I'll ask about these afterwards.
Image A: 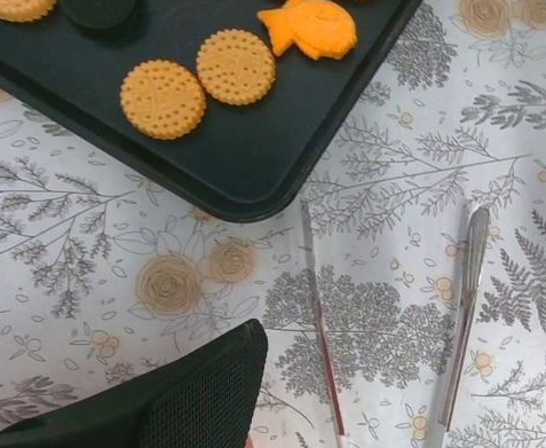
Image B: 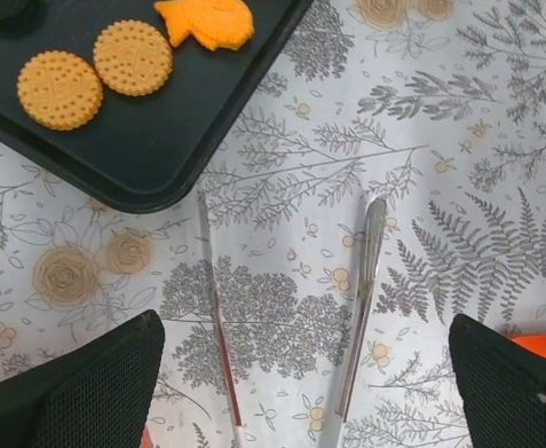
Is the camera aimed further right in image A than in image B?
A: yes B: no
B
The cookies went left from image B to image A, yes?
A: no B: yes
A
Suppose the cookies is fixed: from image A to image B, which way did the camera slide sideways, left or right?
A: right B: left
A
